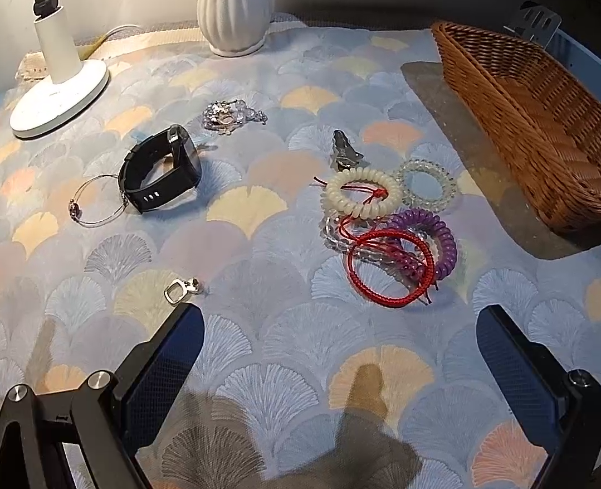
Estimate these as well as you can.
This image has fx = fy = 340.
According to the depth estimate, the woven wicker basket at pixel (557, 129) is 298mm from the camera.
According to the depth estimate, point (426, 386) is 171mm from the camera.
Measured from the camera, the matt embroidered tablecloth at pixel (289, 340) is 192mm away.
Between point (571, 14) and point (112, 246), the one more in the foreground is point (112, 246).
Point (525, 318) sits 189mm from the camera.
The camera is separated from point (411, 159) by 273mm.
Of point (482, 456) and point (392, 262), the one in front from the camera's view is point (482, 456).
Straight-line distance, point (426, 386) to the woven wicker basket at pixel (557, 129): 333mm.
